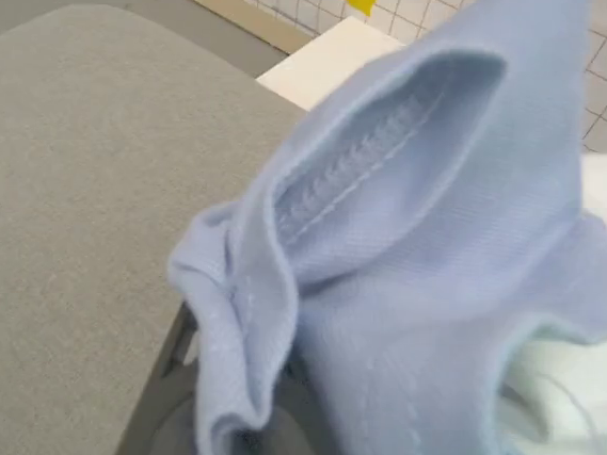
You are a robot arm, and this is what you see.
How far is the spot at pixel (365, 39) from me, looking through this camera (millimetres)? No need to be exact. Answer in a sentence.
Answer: That's 935 millimetres.
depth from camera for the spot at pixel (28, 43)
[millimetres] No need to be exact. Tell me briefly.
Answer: 506 millimetres.
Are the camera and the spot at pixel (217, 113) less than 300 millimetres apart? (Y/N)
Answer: N
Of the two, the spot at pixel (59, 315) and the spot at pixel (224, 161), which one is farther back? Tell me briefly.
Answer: The spot at pixel (224, 161), I'd say.
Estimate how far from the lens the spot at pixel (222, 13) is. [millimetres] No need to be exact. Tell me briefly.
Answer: 1152 millimetres or so.
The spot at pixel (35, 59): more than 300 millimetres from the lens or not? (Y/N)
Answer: Y
